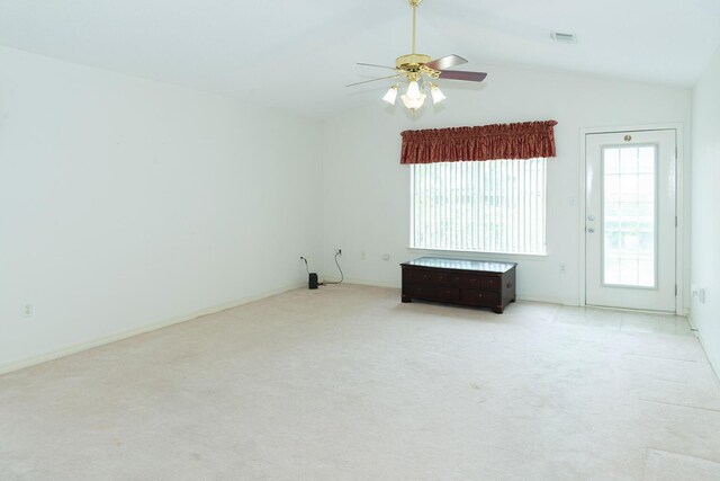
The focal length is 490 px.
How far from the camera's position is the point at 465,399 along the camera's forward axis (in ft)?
10.5

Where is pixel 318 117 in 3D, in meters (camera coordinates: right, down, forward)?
(-0.62, -1.84, 7.30)

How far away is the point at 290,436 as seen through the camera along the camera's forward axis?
2.71 meters

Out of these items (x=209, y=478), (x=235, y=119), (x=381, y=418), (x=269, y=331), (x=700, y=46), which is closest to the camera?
(x=209, y=478)

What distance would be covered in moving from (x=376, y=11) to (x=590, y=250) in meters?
3.64

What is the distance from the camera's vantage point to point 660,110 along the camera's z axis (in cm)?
530

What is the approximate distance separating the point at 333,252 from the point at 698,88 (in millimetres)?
4983

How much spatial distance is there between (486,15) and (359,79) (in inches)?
83.9

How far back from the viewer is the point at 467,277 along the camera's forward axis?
5641 millimetres

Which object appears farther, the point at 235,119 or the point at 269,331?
the point at 235,119

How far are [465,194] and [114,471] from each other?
17.0ft

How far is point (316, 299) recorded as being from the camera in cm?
634

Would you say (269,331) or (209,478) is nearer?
(209,478)

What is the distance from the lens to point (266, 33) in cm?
433

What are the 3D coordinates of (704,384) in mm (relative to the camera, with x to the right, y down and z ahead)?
(2411, 1007, 3395)

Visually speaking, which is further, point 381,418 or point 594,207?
point 594,207

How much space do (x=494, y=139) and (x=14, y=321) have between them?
5.34 meters

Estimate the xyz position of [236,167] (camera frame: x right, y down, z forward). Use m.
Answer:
(-1.51, -0.90, 5.95)

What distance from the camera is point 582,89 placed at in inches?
224

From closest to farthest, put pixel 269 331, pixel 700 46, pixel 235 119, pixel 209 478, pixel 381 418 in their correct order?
1. pixel 209 478
2. pixel 381 418
3. pixel 700 46
4. pixel 269 331
5. pixel 235 119

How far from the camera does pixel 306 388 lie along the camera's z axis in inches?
134

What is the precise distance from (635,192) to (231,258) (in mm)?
4749

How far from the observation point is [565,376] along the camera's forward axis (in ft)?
11.7
